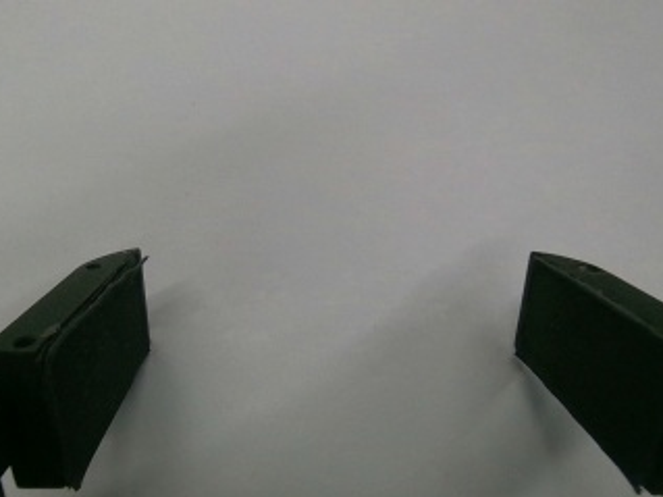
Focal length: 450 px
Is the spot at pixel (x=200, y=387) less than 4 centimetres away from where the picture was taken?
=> no
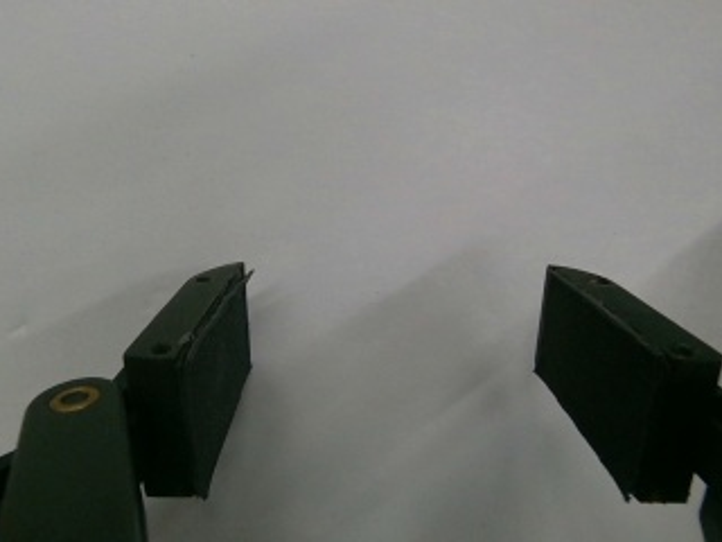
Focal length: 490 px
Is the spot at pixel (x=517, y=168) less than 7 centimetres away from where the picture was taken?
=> no
